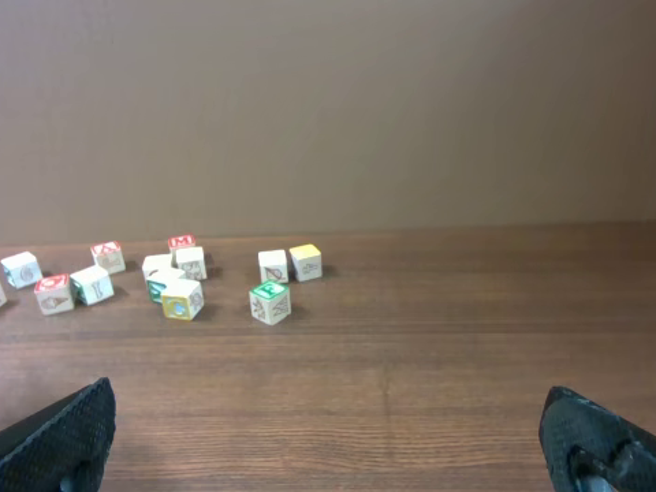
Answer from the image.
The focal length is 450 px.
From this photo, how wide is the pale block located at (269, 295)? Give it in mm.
40 mm
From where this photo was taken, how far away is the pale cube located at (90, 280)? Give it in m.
0.477 m
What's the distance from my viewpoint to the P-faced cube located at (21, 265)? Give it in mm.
512 mm
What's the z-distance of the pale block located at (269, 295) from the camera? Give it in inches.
17.0 in
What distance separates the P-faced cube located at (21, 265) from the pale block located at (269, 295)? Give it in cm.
31.3 cm
